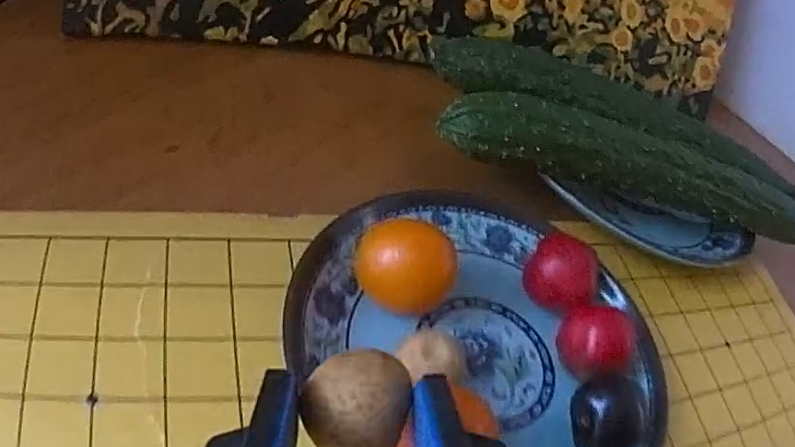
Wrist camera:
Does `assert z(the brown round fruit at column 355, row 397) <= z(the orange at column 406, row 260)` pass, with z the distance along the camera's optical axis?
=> yes
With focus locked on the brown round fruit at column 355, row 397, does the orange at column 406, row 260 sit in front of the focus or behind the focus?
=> behind the focus
